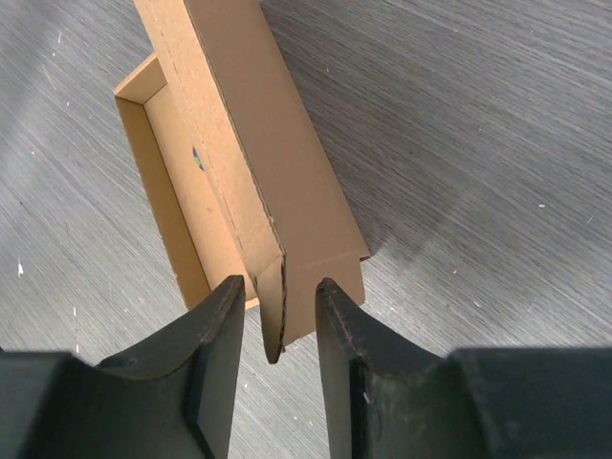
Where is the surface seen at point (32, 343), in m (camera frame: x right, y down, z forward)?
(-0.297, 0.124, 0.429)

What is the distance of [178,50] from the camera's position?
0.163 metres

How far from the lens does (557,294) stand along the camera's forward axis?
226 mm

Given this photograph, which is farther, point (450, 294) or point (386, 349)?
point (450, 294)

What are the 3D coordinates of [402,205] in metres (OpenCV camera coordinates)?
(0.059, -0.015, 0.260)

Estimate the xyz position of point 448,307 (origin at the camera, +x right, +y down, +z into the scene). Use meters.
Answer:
(0.085, 0.046, 0.250)

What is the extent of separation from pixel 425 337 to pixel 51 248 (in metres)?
0.371

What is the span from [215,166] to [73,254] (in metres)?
0.314

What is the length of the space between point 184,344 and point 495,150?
21.4 centimetres

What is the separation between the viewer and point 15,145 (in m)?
0.433

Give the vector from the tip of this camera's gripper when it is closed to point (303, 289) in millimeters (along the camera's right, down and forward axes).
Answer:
(9, 3, 11)

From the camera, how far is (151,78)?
1.080ft

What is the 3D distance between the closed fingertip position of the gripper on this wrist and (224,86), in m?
0.080

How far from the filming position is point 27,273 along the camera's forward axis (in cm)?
42.9

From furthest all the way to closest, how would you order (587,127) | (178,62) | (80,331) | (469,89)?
(80,331)
(469,89)
(587,127)
(178,62)

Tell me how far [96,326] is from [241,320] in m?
0.317

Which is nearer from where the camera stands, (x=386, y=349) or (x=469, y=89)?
(x=386, y=349)

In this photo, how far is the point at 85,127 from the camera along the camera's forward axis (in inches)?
15.09

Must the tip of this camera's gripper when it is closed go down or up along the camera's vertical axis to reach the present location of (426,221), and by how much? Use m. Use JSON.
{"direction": "up", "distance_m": 0.025}

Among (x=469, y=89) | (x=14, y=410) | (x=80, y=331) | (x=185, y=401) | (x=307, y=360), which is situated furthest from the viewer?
(x=80, y=331)

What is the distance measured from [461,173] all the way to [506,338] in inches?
3.83

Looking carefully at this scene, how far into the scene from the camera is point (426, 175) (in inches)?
9.97

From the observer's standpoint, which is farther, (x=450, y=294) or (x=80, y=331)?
(x=80, y=331)

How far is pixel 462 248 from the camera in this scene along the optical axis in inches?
9.68

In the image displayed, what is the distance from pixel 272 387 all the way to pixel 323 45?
0.244m

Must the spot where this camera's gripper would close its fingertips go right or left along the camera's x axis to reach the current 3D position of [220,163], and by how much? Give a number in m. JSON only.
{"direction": "left", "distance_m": 0.022}

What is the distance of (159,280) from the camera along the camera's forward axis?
0.347 meters
